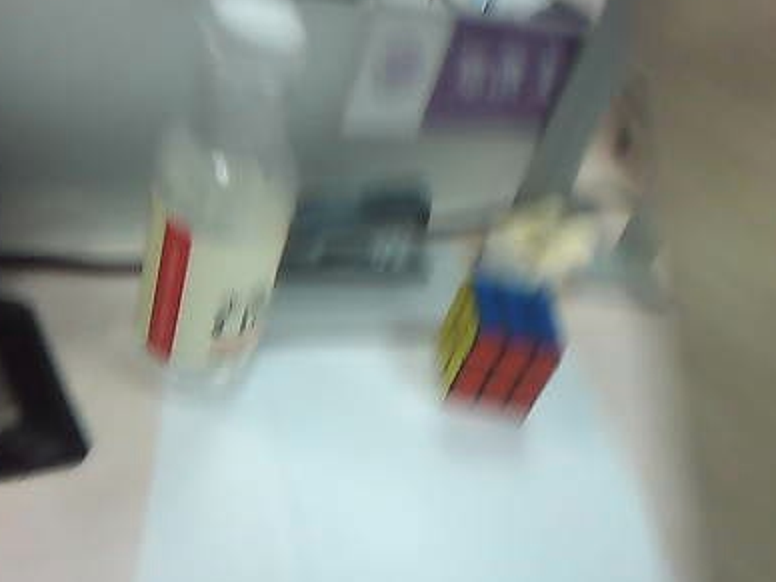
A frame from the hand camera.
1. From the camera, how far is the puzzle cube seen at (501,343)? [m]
0.512 meters
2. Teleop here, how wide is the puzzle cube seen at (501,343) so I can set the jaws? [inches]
2.9 inches
